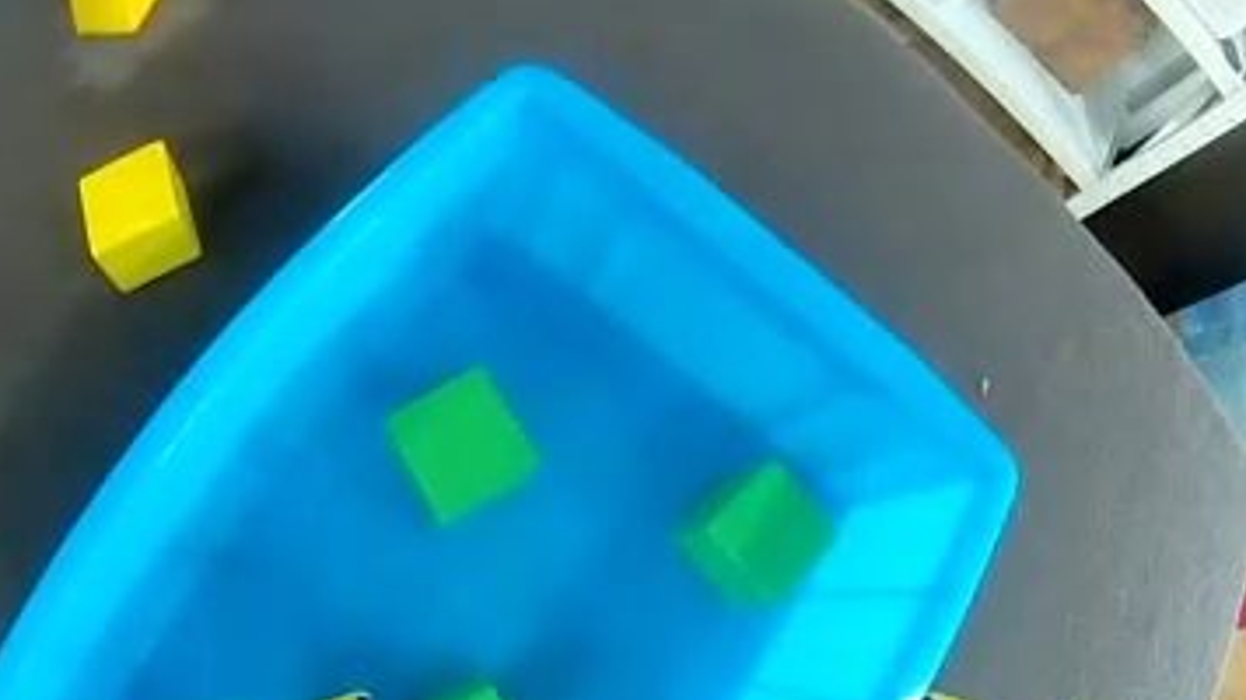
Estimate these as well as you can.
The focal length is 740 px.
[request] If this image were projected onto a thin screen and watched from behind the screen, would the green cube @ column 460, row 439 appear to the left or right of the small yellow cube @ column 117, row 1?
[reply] left
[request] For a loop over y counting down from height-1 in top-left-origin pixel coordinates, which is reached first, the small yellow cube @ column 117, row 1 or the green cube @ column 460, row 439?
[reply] the green cube
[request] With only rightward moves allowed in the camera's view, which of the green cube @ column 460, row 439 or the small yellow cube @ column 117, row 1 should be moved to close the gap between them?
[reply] the small yellow cube
